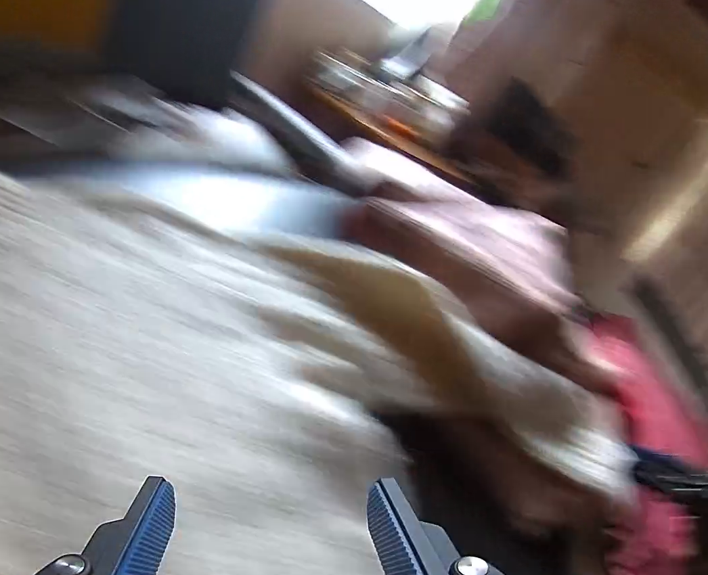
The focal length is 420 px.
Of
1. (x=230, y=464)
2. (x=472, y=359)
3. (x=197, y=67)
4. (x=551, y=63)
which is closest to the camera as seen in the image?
(x=230, y=464)

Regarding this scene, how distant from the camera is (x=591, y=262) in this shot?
2.662 metres

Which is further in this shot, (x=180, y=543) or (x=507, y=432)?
(x=507, y=432)

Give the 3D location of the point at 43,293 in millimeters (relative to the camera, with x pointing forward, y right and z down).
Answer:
(185, -170, -4)

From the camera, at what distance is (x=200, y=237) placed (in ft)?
1.004

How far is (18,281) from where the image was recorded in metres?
0.179

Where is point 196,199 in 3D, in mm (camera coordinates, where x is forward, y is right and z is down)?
(404, -158, -97)

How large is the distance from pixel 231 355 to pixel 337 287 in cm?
11.0

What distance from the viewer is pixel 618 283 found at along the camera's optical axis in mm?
2542

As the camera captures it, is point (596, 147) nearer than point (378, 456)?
No

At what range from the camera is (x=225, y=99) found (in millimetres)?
920

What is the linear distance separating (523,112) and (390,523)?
2693mm

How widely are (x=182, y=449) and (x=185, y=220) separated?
0.197 m

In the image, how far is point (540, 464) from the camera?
0.311m

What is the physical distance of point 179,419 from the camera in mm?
179

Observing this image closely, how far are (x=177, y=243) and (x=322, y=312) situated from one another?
0.119 m

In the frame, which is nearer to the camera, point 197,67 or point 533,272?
point 533,272

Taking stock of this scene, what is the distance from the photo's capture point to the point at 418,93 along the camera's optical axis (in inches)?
56.94

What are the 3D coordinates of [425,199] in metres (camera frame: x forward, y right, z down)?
(0.449, 0.080, -0.097)

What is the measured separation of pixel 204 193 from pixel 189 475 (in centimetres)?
33.3

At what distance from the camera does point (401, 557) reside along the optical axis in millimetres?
78

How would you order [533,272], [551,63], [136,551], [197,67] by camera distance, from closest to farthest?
[136,551]
[533,272]
[197,67]
[551,63]

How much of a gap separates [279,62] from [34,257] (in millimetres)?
1286
